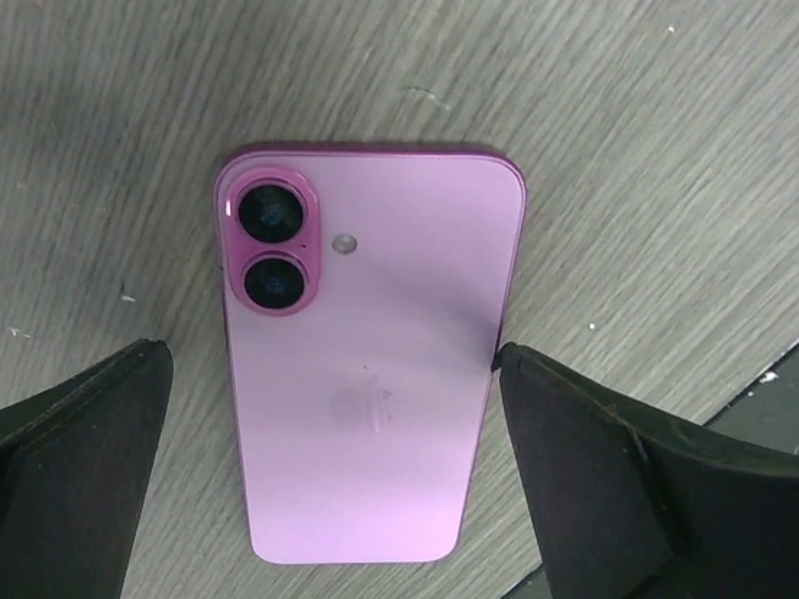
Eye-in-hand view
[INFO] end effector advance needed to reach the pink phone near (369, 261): 0.4 in.
